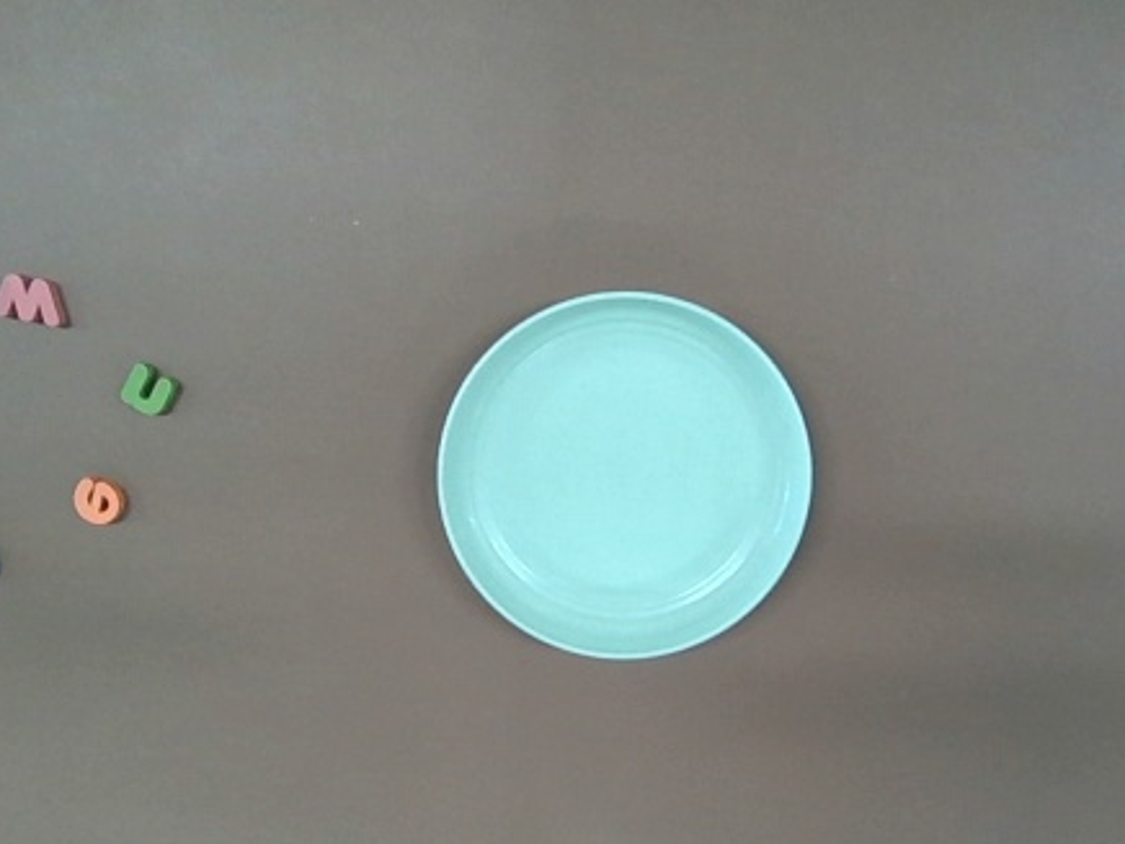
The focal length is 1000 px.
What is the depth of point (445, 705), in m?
0.594
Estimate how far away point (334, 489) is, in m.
0.561
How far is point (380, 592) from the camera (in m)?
0.576
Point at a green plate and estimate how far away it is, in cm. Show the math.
Position in the image: (623, 476)
Edge pixels: (437, 476), (814, 476)
Size in the image = 814 - 437 = 377 px
Real size ≈ 20.0 cm
Depth = focal length × real size / size in the image = 1000 × 20.0 / 377 = 53.1 cm
